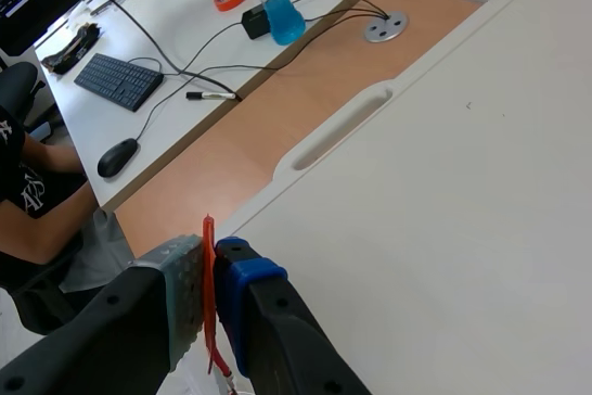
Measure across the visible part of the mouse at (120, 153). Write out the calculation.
True size ≈ 10.4 cm
Edge pixels: (100, 174), (135, 139)
Size in pixels = √((135 − 100)² + (174 − 139)²) = 49 px
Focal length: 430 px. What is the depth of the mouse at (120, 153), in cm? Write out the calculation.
Depth = focal length × true size ÷ size in pixels = 430 × 10.4 ÷ 49 = 91.3 cm
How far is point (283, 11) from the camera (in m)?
0.804
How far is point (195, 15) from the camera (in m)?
1.093
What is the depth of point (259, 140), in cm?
73.8
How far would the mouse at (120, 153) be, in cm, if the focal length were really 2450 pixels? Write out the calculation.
Depth = focal length × true size ÷ size in pixels = 2450 × 10.4 ÷ 49 = 520.0 cm
